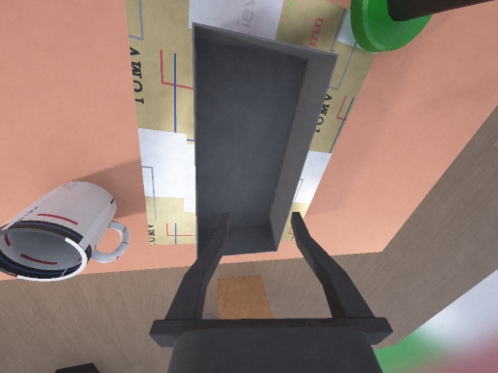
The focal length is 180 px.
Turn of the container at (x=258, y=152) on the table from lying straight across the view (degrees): 82
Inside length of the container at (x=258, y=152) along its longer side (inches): 9.7
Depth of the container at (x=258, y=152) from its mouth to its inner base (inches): 2.2
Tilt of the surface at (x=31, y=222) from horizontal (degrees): 90
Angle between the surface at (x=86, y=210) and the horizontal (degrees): 88
